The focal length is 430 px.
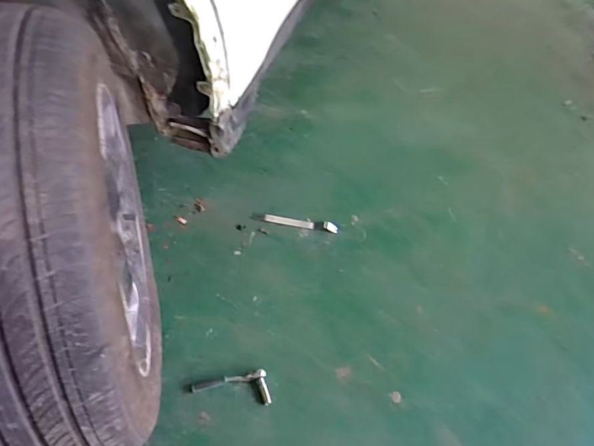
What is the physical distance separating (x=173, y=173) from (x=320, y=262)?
0.516 m

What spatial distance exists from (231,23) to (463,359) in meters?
0.951

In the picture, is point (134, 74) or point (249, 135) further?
point (249, 135)

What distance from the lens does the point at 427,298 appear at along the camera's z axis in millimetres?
1007

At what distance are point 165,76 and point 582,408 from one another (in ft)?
3.413

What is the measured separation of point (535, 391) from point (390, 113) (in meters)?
0.919

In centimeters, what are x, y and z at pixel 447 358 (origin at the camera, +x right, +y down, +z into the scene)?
(34.2, 30.7, 97.4)

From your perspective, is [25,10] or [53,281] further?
[25,10]

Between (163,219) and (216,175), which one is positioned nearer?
(163,219)

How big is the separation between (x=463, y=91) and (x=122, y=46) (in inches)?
47.48

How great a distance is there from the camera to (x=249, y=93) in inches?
38.20

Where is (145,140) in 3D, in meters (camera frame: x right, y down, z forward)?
(-0.469, -0.254, 1.323)

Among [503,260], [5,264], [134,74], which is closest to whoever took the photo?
[5,264]

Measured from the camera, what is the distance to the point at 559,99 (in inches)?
56.41

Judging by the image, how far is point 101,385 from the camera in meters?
0.439

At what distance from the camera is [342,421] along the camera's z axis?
0.829 m

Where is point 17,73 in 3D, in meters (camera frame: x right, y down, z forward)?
(-0.273, -0.146, 0.419)

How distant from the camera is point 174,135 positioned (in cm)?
98.6

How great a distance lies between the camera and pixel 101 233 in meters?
0.431

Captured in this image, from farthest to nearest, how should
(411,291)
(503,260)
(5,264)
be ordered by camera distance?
(503,260) → (411,291) → (5,264)

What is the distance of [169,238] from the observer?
1.099 m

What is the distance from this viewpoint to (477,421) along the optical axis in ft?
2.855

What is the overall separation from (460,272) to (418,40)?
1136mm
